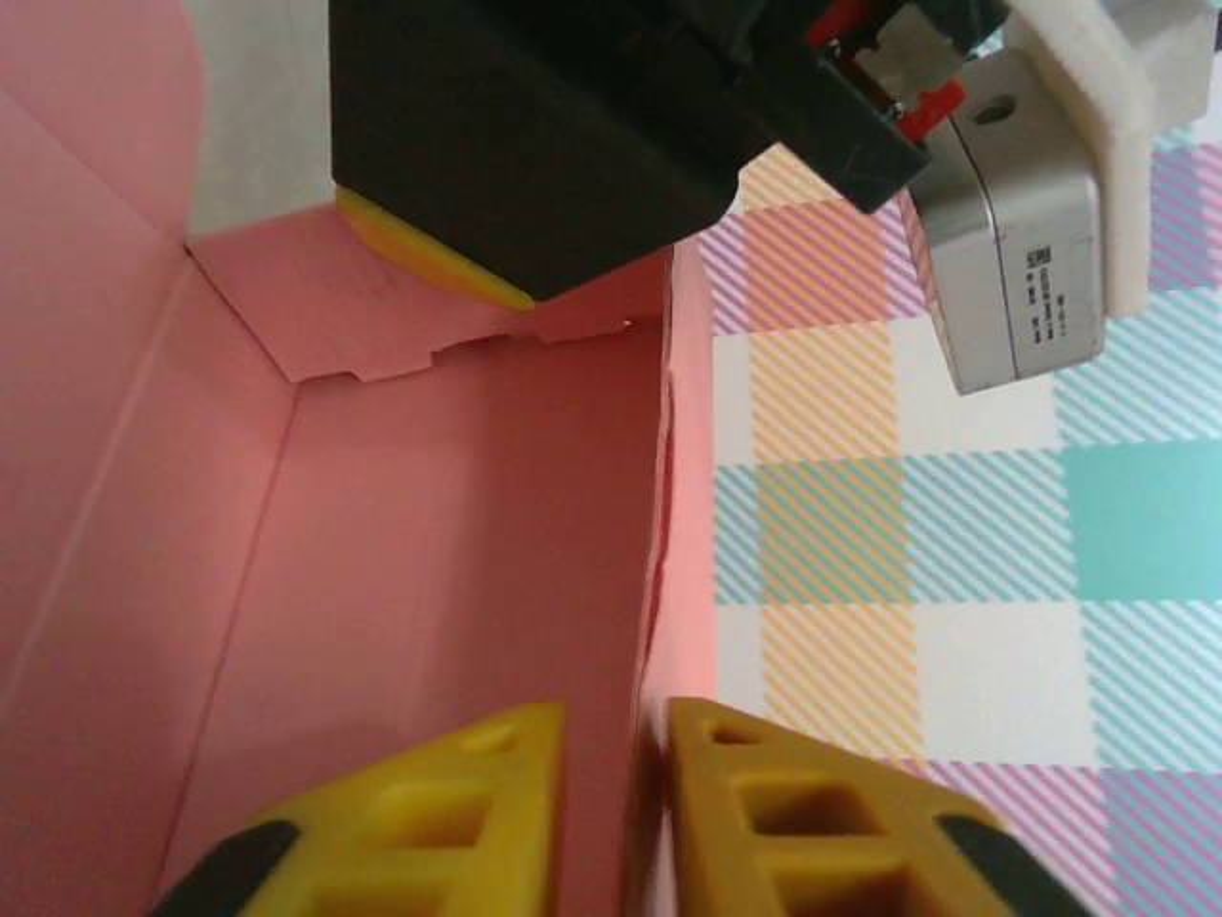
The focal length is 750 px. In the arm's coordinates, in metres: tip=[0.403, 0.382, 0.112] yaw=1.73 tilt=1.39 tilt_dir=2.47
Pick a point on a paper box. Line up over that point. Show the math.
Paper box: pixel (333, 511)
Going straight down, the gripper lands at: (41, 732)
Offset right in the picture ≈ 0.041 m
Offset up in the picture ≈ 0.042 m
Picture right, in the arm's axes = (cos(yaw), sin(yaw)) = (cos(1.73), sin(1.73)) = (-0.159, 0.987)
Picture up, in the arm's axes = (-sin(yaw), cos(yaw)) = (-0.987, -0.159)
Move = offset right × picture right + offset up × picture up = 0.041 × (-0.159, 0.987) + 0.042 × (-0.987, -0.159) = (-0.048, 0.034) m
Goal = tip + move = (0.403, 0.382) + (-0.048, 0.034) = (0.355, 0.416) m
Length of the move = √((-0.048)² + 0.034²) = 0.059 m
Lined up already (within 0.02 m)? 0.059 ≥ 0.02, so no
